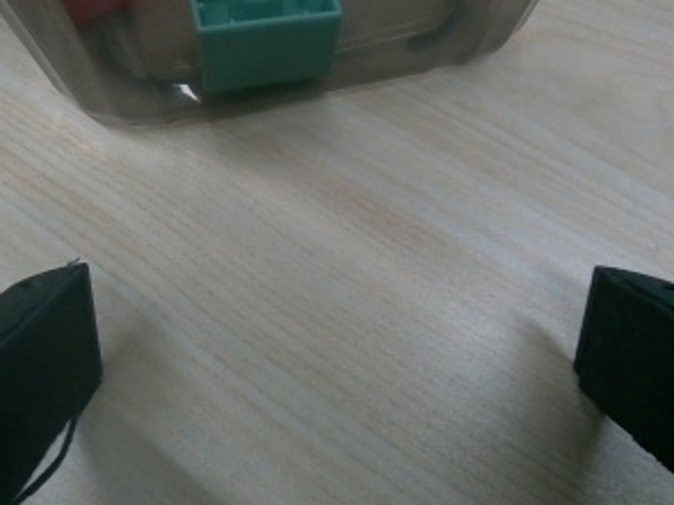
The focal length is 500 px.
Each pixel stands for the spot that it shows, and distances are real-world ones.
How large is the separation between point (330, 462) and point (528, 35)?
0.13m

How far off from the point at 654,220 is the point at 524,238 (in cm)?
3.1

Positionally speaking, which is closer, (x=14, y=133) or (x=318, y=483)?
(x=318, y=483)

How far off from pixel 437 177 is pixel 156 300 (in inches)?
2.75

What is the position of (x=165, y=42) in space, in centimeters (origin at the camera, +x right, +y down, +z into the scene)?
(-4.7, -5.8, 13.2)

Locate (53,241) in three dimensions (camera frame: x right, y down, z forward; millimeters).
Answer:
(-63, -3, 105)

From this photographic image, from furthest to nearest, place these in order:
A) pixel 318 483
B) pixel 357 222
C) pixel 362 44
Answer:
pixel 362 44 → pixel 357 222 → pixel 318 483

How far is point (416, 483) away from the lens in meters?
0.09

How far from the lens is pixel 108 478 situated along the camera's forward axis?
85 millimetres

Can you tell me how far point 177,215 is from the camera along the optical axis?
0.11 metres

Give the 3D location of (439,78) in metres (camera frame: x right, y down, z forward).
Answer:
(0.027, -0.046, 0.134)

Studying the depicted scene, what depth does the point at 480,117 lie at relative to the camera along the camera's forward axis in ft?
0.42

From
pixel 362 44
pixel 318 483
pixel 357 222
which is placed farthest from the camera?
pixel 362 44

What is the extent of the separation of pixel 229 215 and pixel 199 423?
0.04 m

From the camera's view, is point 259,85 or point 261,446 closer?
point 261,446

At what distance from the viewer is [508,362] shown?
0.332 ft

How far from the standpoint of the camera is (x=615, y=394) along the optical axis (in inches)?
3.19

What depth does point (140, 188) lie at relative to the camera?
113 mm

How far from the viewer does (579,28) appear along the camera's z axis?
5.78 inches

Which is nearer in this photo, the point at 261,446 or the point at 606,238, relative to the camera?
the point at 261,446

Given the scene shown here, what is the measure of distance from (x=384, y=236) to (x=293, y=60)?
0.147ft

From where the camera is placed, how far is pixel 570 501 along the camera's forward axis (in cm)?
9.1
